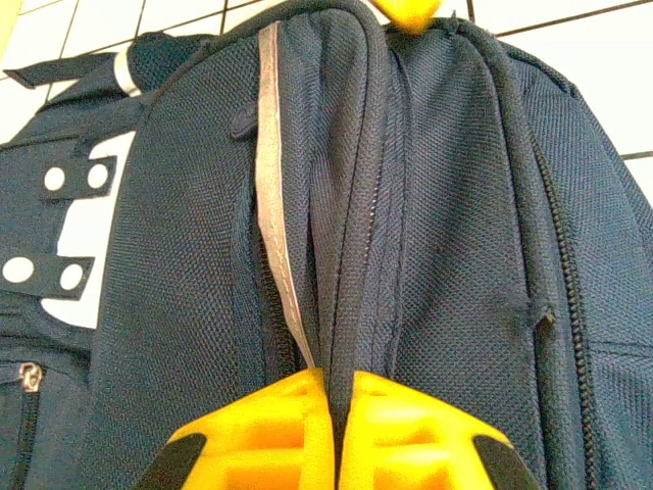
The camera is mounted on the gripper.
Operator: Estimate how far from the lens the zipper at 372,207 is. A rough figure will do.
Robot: About 10 centimetres
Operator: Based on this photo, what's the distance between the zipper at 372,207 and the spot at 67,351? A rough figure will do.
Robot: About 19 centimetres
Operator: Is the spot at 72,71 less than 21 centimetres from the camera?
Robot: No
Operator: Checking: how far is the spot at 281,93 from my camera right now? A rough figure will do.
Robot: About 13 centimetres
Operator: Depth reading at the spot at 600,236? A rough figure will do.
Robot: About 11 centimetres
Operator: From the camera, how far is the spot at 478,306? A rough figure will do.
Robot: About 10 centimetres
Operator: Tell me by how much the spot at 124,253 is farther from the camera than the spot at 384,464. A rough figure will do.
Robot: About 10 centimetres
